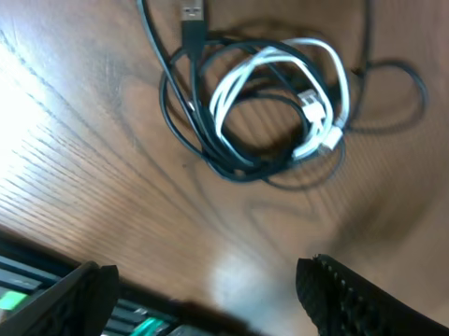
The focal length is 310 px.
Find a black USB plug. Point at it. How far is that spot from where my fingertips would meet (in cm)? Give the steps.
Where the fingertips would meet: at (200, 275), depth ≈ 9.5 cm
Black USB plug: at (199, 34), depth ≈ 20.2 cm
Forward = object depth - fingertip depth = 20.2 - 9.5 = 10.7 cm
Right of the fingertips ≈ -0.2 cm
Down from the fingertips ≈ -12.4 cm
Distance = sqrt(forward^2 + right^2 + down^2) = sqrt(10.7^2 + (-0.2)^2 + (-12.4)^2) = 16.4 cm
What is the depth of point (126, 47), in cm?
19.6
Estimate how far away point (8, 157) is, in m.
0.216
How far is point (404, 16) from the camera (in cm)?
23.8
